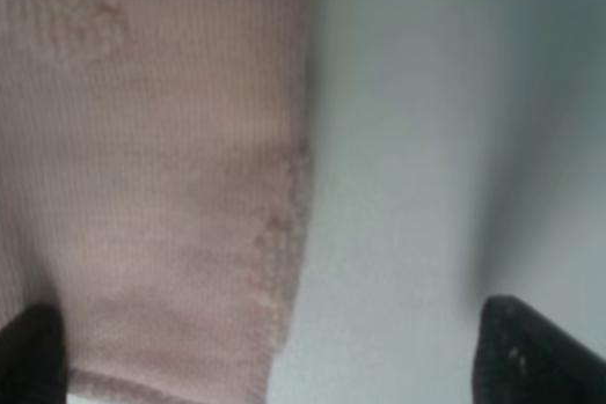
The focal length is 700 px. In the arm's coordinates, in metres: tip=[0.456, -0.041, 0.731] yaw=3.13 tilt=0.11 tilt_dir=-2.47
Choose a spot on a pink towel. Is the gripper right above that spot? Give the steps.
Pink towel: pixel (85, 41)
Where the gripper would land: (260, 328)
Gap right in the image ≈ -0.026 m
Gap up in the image ≈ 0.052 m
Image right, in the arm's axes = (cos(yaw), sin(yaw)) = (cos(3.13), sin(3.13)) = (-1.000, 0.012)
Image up, in the arm's axes = (-sin(yaw), cos(yaw)) = (-0.012, -1.000)
Move = gap right * image right + gap up * image up = -0.026 * (-1.000, 0.012) + 0.052 * (-0.012, -1.000) = (0.025, -0.052) m
New position = tip + move = (0.456, -0.041) + (0.025, -0.052) = (0.481, -0.093) m
Length of the move = sqrt(0.025^2 + (-0.052)^2) = 0.058 m
Lined up (within 0.02 m)? 0.058 >= 0.02, so no
